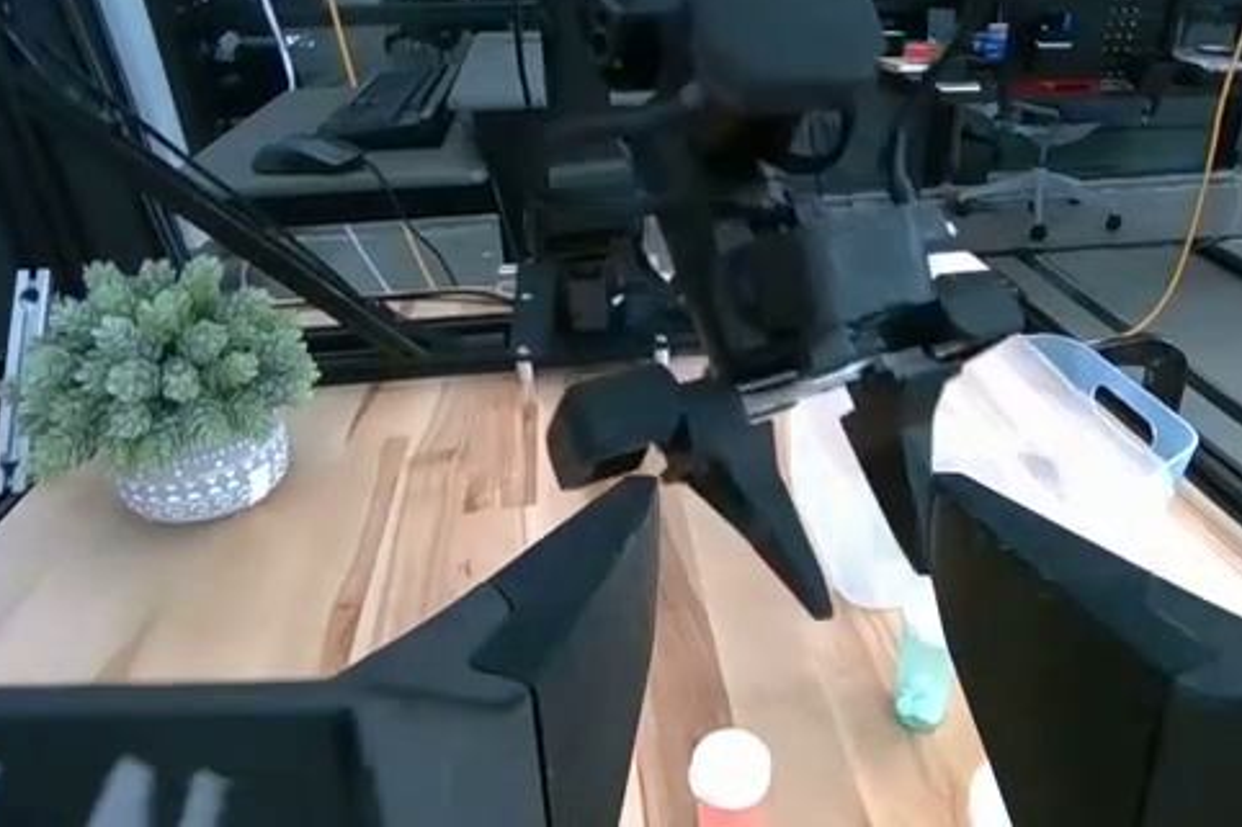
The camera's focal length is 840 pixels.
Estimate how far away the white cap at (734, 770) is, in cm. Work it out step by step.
True size ≈ 2.6 cm
Edge pixels: (689, 770), (771, 770)
Size in the image = 771 - 689 = 82 px
Distance = focal length × true size / size in the image = 840 × 2.6 / 82 = 26.6 cm
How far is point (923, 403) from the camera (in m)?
0.300
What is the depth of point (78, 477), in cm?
51.4
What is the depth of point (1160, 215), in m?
3.540
